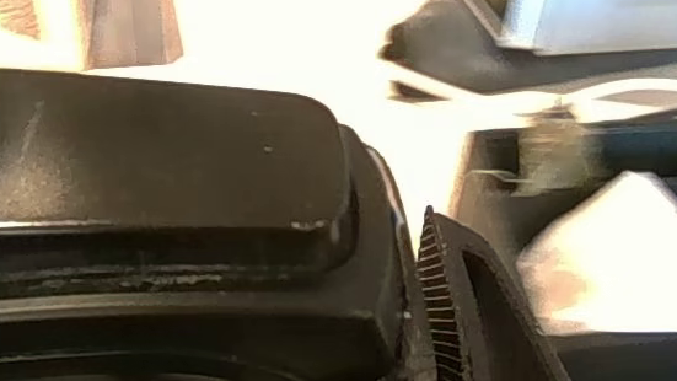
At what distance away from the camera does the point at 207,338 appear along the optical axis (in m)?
0.080

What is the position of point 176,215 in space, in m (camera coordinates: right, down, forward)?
(-0.017, 0.003, 0.080)

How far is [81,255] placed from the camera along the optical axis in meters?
0.078

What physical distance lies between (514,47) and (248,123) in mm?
546

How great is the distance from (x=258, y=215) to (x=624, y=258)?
12.18 inches

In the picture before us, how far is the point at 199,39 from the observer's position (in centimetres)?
71.5

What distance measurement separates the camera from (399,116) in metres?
0.612

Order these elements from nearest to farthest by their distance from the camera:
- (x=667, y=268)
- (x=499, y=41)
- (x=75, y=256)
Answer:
1. (x=75, y=256)
2. (x=667, y=268)
3. (x=499, y=41)

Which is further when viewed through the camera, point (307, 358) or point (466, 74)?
point (466, 74)

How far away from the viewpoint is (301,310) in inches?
3.14

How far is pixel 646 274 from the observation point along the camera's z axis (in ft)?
1.158

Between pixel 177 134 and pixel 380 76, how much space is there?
0.581 m

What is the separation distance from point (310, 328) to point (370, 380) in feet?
0.034

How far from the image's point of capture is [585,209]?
386mm

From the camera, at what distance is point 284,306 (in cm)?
8.0

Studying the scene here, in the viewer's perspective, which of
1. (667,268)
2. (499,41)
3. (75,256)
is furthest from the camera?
(499,41)

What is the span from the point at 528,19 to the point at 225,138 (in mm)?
535

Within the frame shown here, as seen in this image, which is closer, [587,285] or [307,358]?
[307,358]

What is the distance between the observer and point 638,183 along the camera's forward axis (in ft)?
1.231

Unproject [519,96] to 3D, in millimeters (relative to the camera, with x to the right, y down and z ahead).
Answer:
(134, -69, 618)

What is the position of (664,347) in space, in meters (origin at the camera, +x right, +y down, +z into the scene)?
(0.140, 0.069, 0.346)

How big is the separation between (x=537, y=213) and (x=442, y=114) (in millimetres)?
229

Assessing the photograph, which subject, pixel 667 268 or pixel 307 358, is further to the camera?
pixel 667 268
